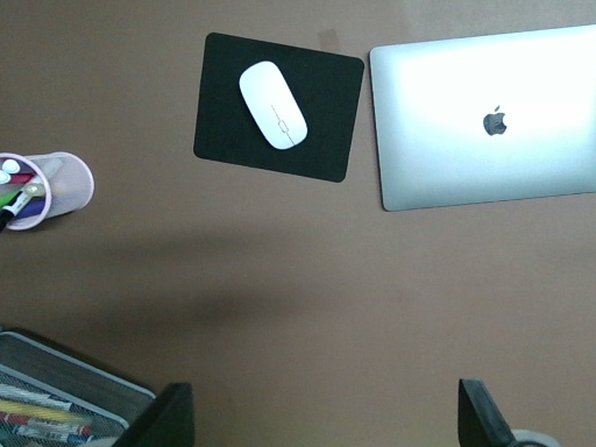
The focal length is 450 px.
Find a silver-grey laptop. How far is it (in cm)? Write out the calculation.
Position in the image: (496, 116)
Opposite edges: (489, 36), (504, 199)
Apparent size = sqrt((504 - 489)^2 + (199 - 36)^2) = 164 px
True size ≈ 21.0 cm
Depth = focal length * true size / apparent size = 450 * 21.0 / 164 = 57.6 cm
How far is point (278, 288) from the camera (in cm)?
63.9
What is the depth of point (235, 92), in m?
0.59
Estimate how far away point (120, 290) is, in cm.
64.4
